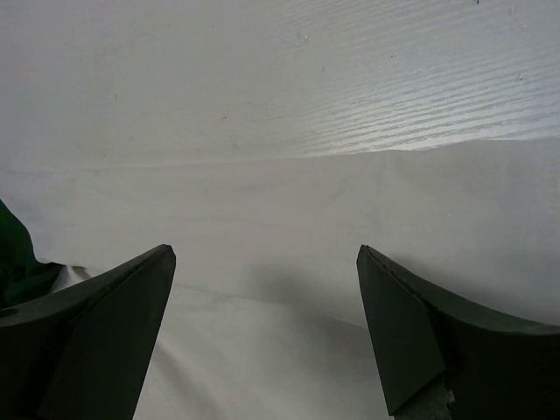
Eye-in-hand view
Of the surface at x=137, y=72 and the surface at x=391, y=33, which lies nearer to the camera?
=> the surface at x=391, y=33
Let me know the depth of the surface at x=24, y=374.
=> about 63 mm
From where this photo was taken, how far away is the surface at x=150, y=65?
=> about 276 mm
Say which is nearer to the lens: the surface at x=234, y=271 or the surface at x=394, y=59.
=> the surface at x=394, y=59
